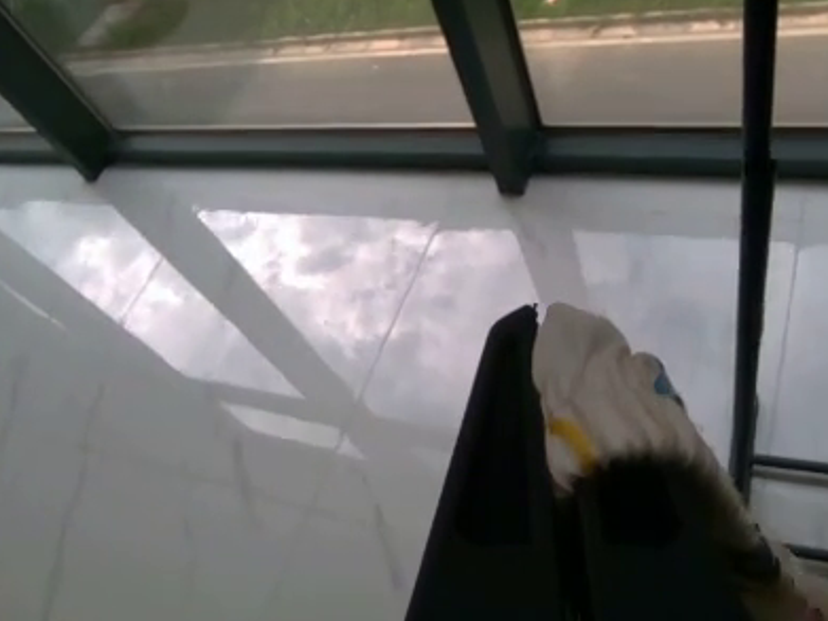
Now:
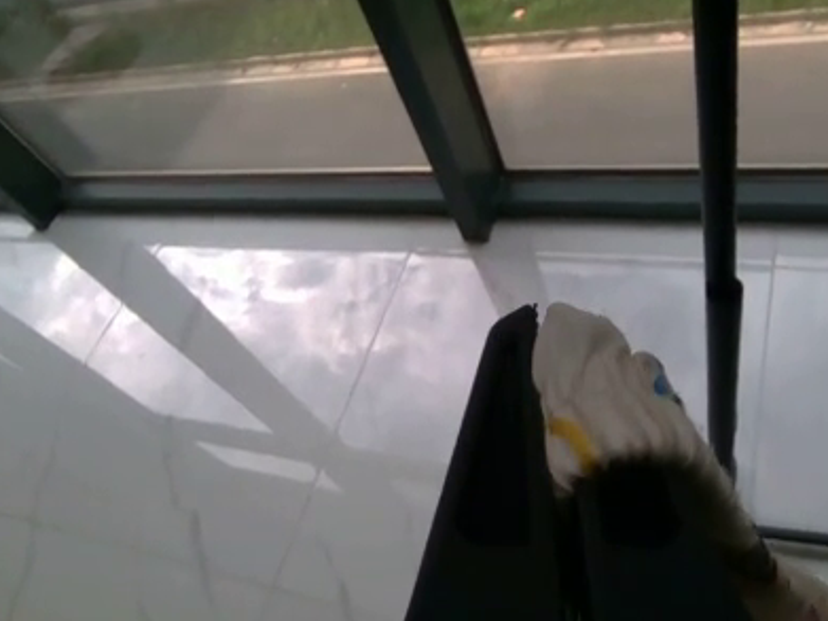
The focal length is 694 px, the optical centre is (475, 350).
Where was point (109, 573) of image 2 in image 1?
[152, 495]
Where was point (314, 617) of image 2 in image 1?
[347, 538]
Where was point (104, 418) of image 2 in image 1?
[150, 355]
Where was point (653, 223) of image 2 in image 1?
[686, 180]
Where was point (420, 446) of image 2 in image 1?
[453, 384]
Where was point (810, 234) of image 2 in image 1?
out of view
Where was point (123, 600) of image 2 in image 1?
[166, 520]
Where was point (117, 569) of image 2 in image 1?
[160, 491]
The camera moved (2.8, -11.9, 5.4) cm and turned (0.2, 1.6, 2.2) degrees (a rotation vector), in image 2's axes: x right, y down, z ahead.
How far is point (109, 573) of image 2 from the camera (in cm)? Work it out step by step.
Same point in image 1: (152, 495)
Lens distortion: small
Corrected for the turn = (152, 495) rotated by (-0.2, -1.6, -2.2) degrees = (134, 512)
Shift in y = 512 − 573 = -61 px
Pixels from centre = 512 − 350 = 162 px
Depth = (focal length × move down − pixels from centre × move ahead) / shift = (694 × (-11.9) − 162 × 5.4) / (-61) = (-8258.6 − 874.8) / (-61) = -9133.4 / (-61) = 149.7 cm
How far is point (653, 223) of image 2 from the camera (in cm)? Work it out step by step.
Same point in image 1: (686, 180)
Lens distortion: small
Corrected for the turn = (686, 180) rotated by (-0.2, -1.6, -2.2) degrees = (658, 176)
Shift in y = 176 − 223 = -47 px
Pixels from centre = 176 − 350 = -174 px
Depth = (focal length × move down − pixels from centre × move ahead) / shift = (694 × (-11.9) − (-174) × 5.4) / (-47) = (-8258.6 − (-939.6)) / (-47) = -7319 / (-47) = 155.7 cm
